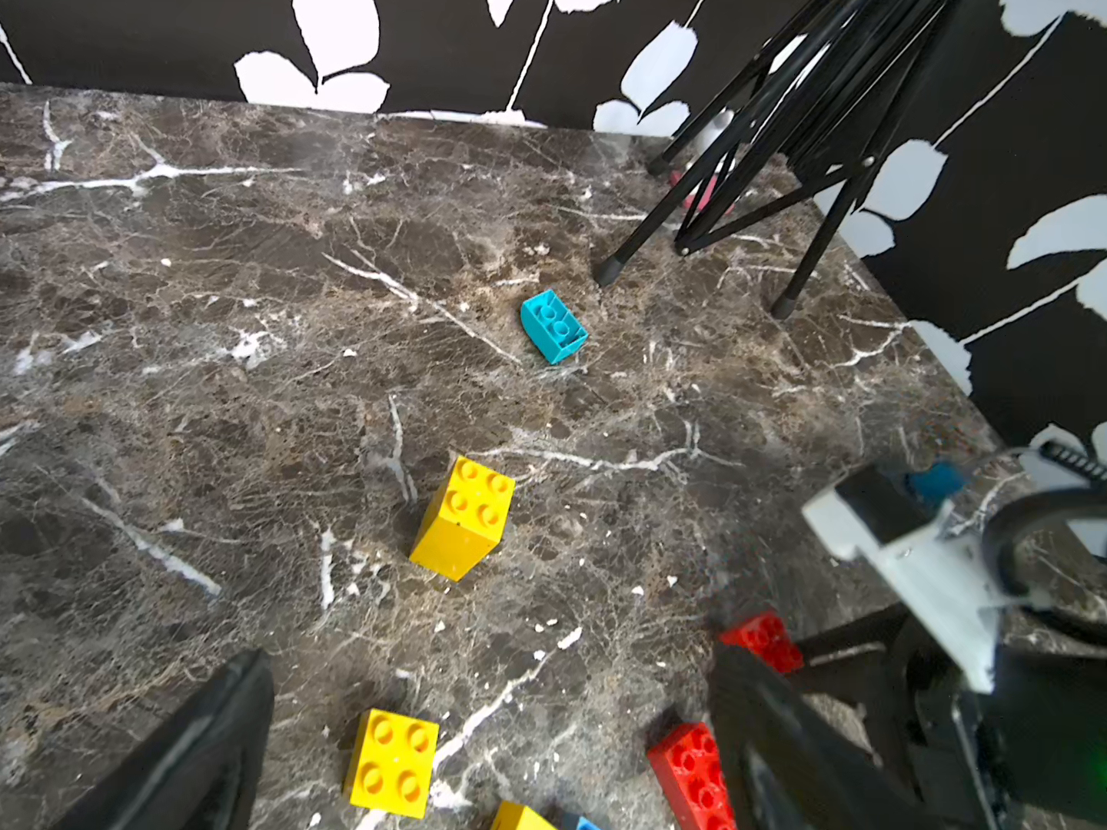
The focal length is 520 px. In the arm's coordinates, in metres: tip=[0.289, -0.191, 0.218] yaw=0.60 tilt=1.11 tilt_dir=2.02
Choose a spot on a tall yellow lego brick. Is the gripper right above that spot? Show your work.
Tall yellow lego brick: at (390, 771)
Where the gripper would land: (369, 727)
Gap right in the picture ≈ 0.011 m
Gap up in the picture ≈ -0.015 m
Picture right, in the arm's axes = (cos(yaw), sin(yaw)) = (cos(0.60), sin(0.60)) = (0.825, 0.565)
Picture up, in the arm's axes = (-sin(yaw), cos(yaw)) = (-0.565, 0.825)
Move = gap right × picture right + gap up × picture up = 0.011 × (0.825, 0.565) + (-0.015) × (-0.565, 0.825) = (0.018, -0.006) m
New position = tip + move = (0.289, -0.191) + (0.018, -0.006) = (0.307, -0.197) m
Length of the move = √(0.018² + (-0.006)²) = 0.019 m
Lined up (within 0.02 m)? 0.019 < 0.02, so yes
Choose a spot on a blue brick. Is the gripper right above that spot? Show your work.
Blue brick: at (550, 323)
Where the gripper would land: (369, 727)
Gap right in the picture ≈ 0.108 m
Gap up in the picture ≈ 0.251 m
Picture right, in the arm's axes = (cos(yaw), sin(yaw)) = (cos(0.60), sin(0.60)) = (0.825, 0.565)
Picture up, in the arm's axes = (-sin(yaw), cos(yaw)) = (-0.565, 0.825)
Move = gap right × picture right + gap up × picture up = 0.108 × (0.825, 0.565) + 0.251 × (-0.565, 0.825) = (-0.053, 0.268) m
New position = tip + move = (0.289, -0.191) + (-0.053, 0.268) = (0.236, 0.077) m
Length of the move = √((-0.053)² + 0.268²) = 0.273 m
Lined up (within 0.02 m)? 0.273 ≥ 0.02, so no
